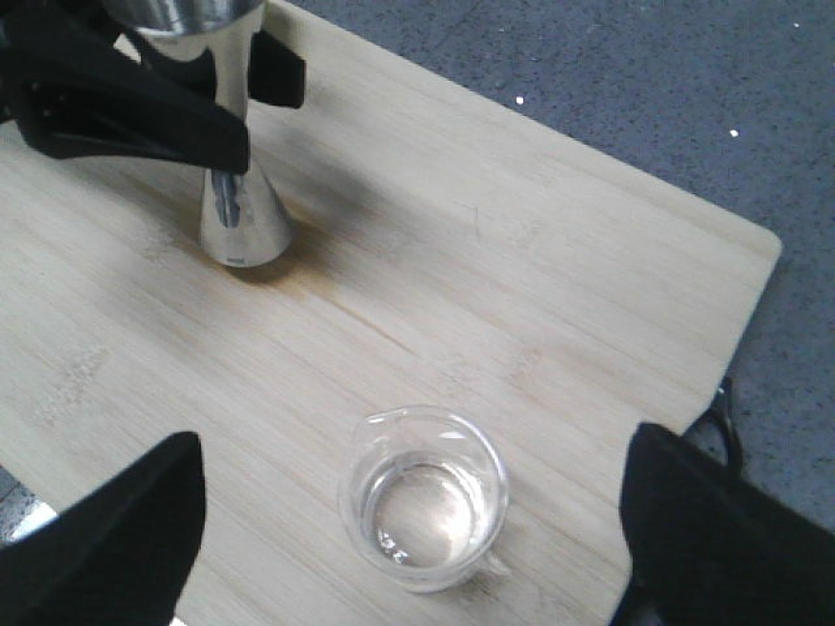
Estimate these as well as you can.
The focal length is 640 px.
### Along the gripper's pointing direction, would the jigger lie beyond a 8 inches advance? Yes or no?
no

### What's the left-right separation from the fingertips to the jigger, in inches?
Should be 2.8 inches to the left.

